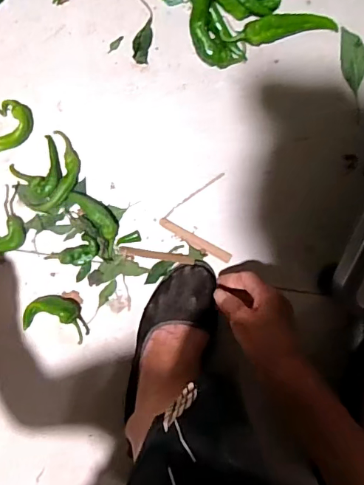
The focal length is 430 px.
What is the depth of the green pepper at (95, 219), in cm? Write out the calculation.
Opposite edges: (72, 191), (112, 251)
Actual size ~ 8.7 cm
Size in the image = sqrt((112 - 72)**2 + (251 - 191)**2) = 72 px
Depth = focal length * actual size / size in the image = 430 * 8.7 / 72 = 52.0 cm
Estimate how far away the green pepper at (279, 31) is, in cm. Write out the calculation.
Opposite edges: (235, 40), (334, 21)
Actual size ~ 11.0 cm
Size in the image = sqrt((334 - 235)**2 + (40 - 21)**2) = 101 px
Depth = focal length * actual size / size in the image = 430 * 11.0 / 101 = 46.8 cm
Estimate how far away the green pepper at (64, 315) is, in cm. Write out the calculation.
Opposite edges: (22, 314), (89, 329)
Actual size ~ 8.5 cm
Size in the image = sqrt((89 - 22)**2 + (329 - 314)**2) = 69 px
Depth = focal length * actual size / size in the image = 430 * 8.5 / 69 = 53.0 cm
